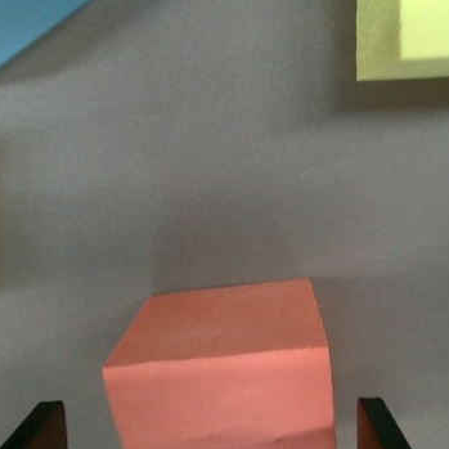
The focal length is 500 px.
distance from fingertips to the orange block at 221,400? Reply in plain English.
Straight-line range from the fingertips to the orange block at 221,400: 0.036 meters.

